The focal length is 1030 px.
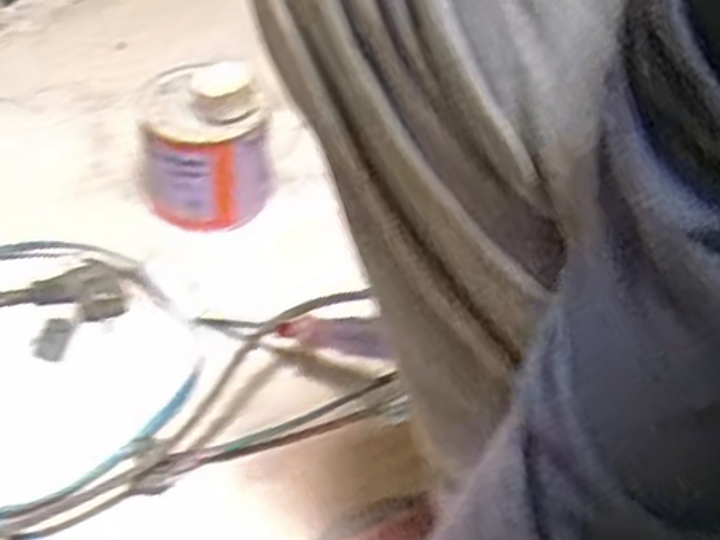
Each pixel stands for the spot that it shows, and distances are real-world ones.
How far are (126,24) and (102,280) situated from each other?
411 millimetres

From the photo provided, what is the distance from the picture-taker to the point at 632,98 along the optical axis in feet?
0.910

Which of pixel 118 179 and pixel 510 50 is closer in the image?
pixel 510 50

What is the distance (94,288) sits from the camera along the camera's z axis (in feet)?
2.376

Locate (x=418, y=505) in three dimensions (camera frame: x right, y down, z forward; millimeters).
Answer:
(33, 135, 599)

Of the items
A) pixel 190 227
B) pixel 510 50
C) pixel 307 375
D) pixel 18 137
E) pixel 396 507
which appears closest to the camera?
pixel 510 50

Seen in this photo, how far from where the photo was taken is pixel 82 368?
70.4 cm

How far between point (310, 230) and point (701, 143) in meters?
0.561

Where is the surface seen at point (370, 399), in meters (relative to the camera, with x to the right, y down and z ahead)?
(0.006, 0.084, 0.676)

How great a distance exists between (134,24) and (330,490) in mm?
607

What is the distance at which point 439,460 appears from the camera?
0.488 m

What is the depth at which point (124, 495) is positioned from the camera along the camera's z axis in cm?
61.7

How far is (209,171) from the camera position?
0.753 metres

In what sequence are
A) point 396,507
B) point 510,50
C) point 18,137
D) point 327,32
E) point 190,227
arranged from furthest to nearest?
point 18,137
point 190,227
point 396,507
point 327,32
point 510,50

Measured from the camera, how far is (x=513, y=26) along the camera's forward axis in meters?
0.291

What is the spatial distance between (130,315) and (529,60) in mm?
486

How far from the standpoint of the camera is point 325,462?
651 mm

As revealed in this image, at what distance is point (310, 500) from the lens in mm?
636

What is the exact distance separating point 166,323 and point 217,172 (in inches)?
4.72

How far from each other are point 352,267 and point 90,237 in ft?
0.670

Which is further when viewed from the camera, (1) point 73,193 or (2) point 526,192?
(1) point 73,193

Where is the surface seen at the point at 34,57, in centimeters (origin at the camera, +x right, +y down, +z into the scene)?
(-31.9, -20.9, 97.8)

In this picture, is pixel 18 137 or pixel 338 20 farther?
pixel 18 137
